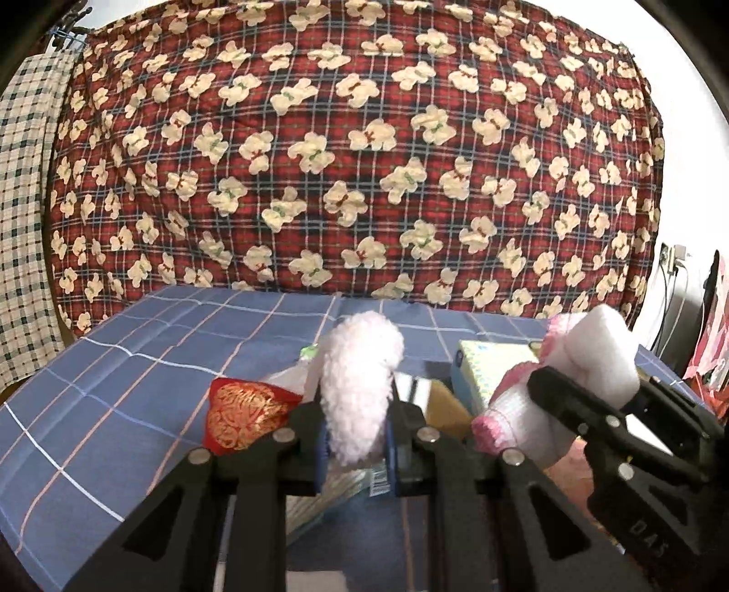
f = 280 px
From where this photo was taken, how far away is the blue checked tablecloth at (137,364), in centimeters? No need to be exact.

~25 cm

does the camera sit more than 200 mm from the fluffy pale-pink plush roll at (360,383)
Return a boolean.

false

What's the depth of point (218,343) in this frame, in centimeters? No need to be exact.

~32 cm

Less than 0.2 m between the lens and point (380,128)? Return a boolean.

false

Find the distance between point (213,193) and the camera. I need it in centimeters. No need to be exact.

~42 cm

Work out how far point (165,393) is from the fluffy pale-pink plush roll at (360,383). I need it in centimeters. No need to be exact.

~24 cm

